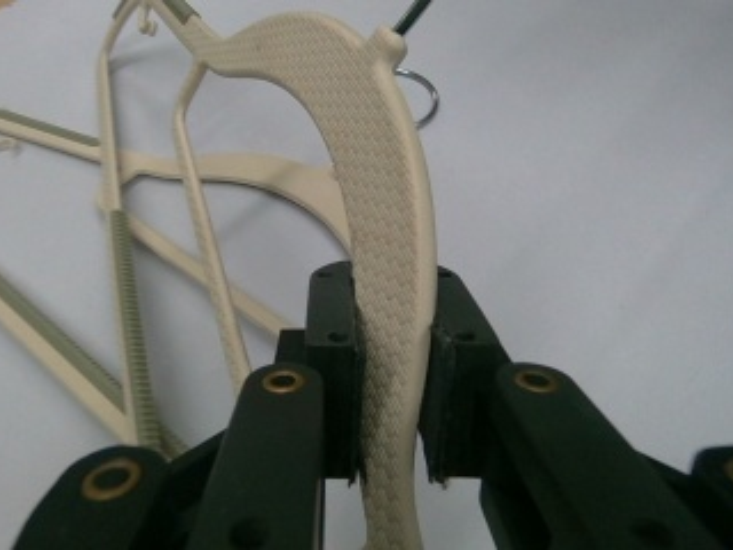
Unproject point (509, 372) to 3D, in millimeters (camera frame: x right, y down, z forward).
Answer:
(20, 14, 72)

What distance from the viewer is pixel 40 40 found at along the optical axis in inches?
11.06

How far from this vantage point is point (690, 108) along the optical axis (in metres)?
0.24

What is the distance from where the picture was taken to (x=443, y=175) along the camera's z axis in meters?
0.22

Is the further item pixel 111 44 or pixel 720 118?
pixel 111 44

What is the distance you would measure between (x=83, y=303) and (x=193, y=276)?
0.04 m

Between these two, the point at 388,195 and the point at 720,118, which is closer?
the point at 388,195

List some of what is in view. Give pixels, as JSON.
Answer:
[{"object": "textured beige hanger", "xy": [383, 230]}]

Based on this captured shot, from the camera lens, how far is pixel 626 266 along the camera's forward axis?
0.19 metres

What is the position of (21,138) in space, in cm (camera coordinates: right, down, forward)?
(-17.2, -6.8, 23.4)

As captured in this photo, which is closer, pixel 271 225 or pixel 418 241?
pixel 418 241

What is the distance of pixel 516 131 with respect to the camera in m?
0.23

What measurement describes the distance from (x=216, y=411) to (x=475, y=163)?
148 mm

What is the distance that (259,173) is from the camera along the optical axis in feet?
0.71

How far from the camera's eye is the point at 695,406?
165mm

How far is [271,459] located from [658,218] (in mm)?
200

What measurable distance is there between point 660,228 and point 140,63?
0.878 feet

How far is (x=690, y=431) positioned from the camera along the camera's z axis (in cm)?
16.0
